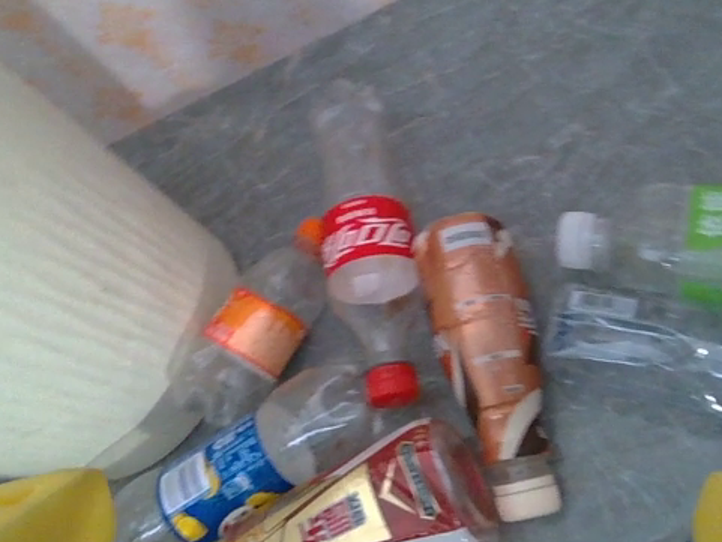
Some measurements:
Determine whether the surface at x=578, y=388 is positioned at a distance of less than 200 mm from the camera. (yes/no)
no
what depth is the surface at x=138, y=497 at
roughly 366 mm
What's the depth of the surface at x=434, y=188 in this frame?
roughly 427 mm
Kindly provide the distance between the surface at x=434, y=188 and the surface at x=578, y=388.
roughly 178 mm
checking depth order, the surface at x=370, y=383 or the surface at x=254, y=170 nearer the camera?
the surface at x=370, y=383
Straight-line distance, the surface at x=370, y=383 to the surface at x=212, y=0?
roughly 377 mm
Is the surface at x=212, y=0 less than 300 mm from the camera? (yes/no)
no
